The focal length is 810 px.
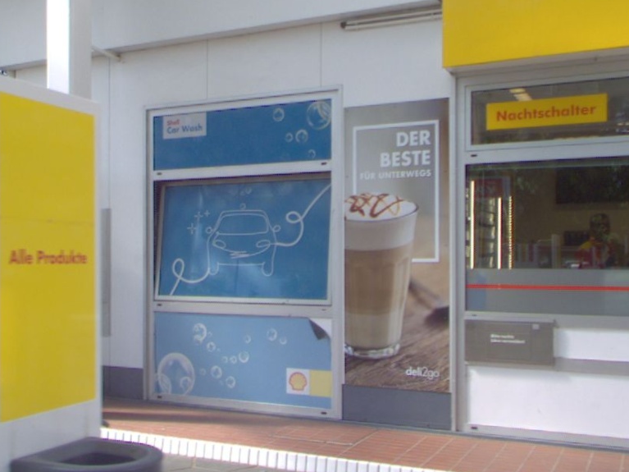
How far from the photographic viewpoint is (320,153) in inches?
282

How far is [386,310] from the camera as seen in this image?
687cm

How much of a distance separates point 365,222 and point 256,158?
1193 millimetres

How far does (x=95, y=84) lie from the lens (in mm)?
7814

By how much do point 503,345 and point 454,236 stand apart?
2.99 ft

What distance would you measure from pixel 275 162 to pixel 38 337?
325cm

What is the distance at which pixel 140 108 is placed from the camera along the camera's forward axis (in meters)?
7.89

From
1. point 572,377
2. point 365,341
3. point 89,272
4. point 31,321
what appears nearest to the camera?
point 89,272

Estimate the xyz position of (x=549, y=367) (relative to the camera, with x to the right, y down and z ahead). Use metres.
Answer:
(1.78, 0.97, 6.40)

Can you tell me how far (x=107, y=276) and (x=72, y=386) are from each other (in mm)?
5302

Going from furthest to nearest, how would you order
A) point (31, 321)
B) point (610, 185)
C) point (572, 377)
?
point (610, 185) > point (31, 321) > point (572, 377)

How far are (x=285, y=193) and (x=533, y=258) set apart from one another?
517cm

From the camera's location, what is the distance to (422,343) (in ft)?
22.1

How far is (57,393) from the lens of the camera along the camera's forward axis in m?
6.98

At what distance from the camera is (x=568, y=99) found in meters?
7.87

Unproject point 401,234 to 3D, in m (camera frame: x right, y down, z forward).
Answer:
(0.71, -0.01, 6.87)

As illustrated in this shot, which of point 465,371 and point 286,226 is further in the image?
point 286,226

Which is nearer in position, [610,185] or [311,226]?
[311,226]

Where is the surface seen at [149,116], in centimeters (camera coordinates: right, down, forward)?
(-163, -114, 784)

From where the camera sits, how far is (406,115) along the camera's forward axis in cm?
687

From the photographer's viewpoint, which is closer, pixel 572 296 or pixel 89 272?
pixel 89 272

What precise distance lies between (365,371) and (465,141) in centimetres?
201

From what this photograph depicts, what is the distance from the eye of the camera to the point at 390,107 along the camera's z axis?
6.92 metres
